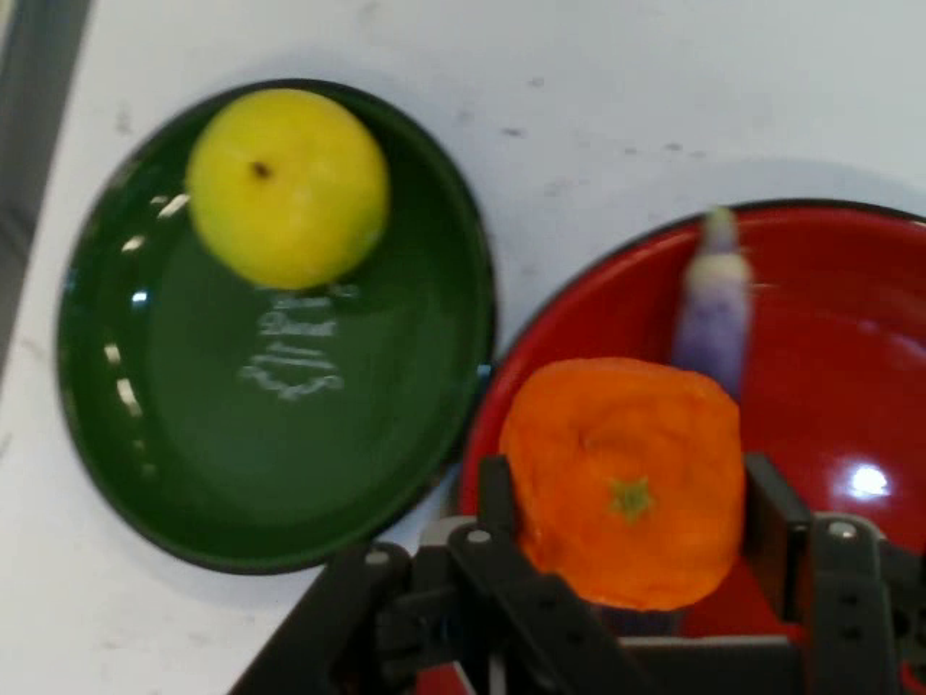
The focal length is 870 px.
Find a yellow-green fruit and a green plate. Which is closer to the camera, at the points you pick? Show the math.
Yellow-green fruit: pixel (287, 174), depth: about 35.4 cm
Green plate: pixel (258, 426), depth: about 42.2 cm
Depths: 35.4 < 42.2
Closer to the camera: yellow-green fruit
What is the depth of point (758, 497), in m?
0.163
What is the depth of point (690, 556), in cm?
16.1
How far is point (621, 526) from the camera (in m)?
0.162
